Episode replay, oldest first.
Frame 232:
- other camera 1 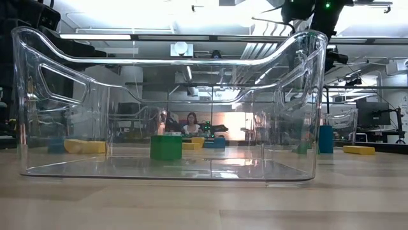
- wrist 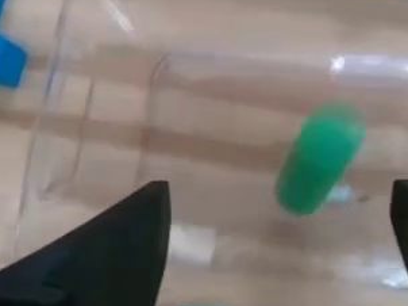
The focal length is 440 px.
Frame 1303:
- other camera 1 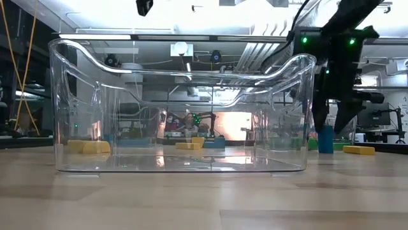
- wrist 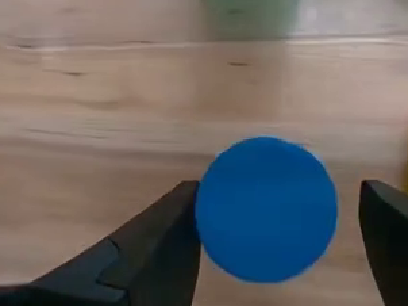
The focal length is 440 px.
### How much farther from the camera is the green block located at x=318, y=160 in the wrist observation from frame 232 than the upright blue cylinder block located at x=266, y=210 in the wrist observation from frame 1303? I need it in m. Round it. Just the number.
0.18

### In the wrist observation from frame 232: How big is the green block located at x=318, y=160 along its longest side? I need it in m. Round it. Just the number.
0.08

